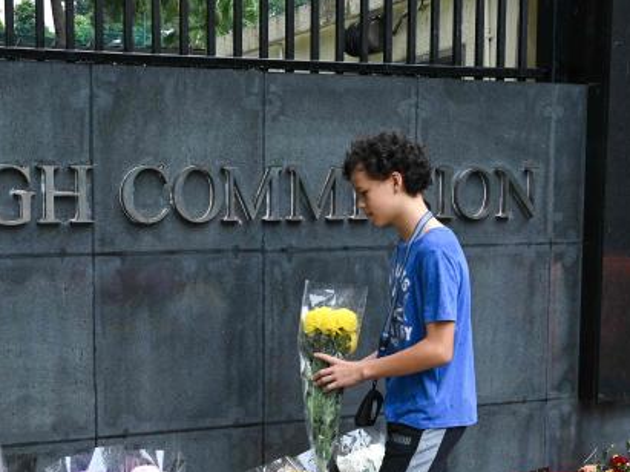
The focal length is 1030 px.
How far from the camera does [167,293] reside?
13.5ft

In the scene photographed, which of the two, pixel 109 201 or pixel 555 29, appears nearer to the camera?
pixel 109 201

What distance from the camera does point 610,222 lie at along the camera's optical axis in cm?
505

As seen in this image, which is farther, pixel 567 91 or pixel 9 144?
pixel 567 91

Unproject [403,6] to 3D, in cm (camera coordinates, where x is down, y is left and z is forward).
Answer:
(-153, -57, 716)

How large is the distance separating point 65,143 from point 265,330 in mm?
1139

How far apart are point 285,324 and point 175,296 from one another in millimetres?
512

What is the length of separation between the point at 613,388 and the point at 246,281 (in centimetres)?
194

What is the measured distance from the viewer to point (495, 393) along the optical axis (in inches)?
192

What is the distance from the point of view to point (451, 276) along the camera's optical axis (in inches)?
136

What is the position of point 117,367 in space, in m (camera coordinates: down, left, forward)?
(0.52, 0.78, 4.00)

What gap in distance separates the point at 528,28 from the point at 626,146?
0.75 meters

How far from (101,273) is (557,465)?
244cm

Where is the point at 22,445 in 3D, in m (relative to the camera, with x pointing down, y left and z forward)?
(0.80, 1.11, 3.81)

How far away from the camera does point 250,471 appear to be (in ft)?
13.6

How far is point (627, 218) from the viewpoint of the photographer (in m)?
5.11

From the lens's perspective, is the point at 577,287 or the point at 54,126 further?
the point at 577,287

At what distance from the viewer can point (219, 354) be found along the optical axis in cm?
421

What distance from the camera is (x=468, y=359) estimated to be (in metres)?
3.62

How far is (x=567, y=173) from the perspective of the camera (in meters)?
5.09

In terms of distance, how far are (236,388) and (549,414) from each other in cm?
163
